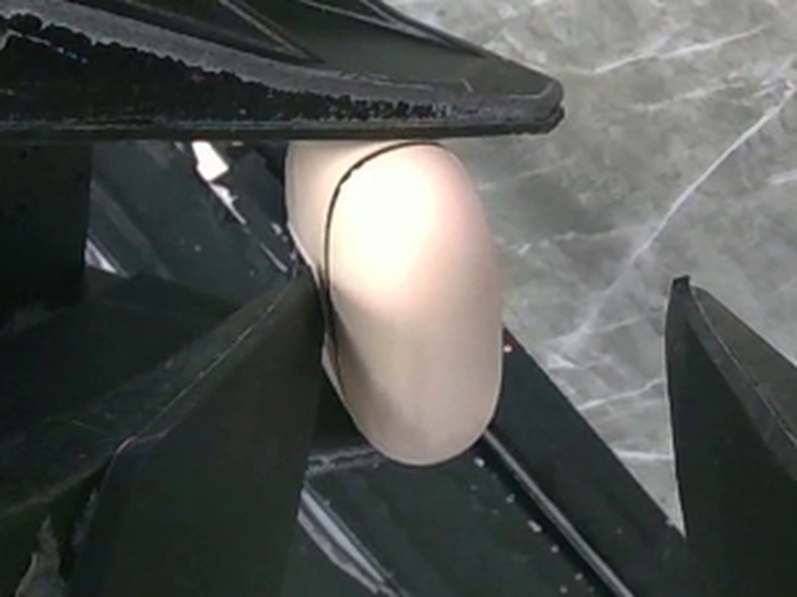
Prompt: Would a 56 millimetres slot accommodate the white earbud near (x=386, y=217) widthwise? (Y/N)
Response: Y

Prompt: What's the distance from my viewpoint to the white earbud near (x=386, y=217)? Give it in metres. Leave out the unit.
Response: 0.138

